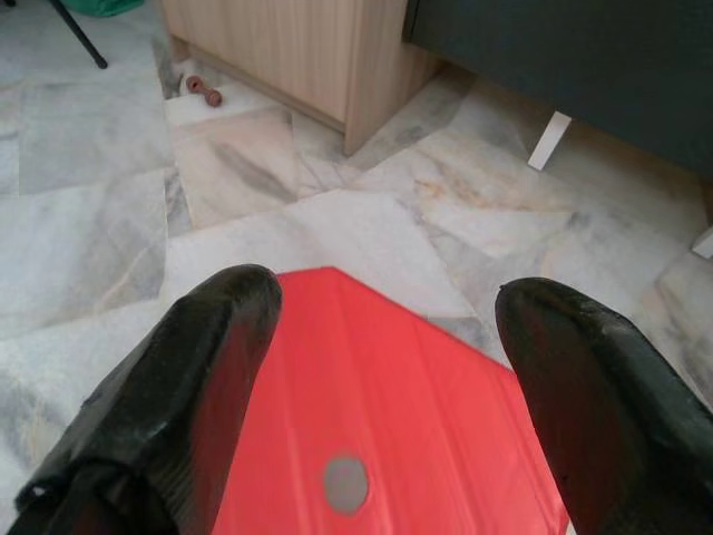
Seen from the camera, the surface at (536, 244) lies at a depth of 928 millimetres.
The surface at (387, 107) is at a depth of 1028 millimetres.
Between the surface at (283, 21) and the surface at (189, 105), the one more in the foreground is the surface at (283, 21).
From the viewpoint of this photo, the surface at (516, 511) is 277 millimetres away.
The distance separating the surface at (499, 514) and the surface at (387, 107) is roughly 916 millimetres.
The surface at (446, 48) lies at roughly 866 millimetres from the camera.
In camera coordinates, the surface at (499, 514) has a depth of 275 millimetres.
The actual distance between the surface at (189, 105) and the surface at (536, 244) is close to 852 millimetres.
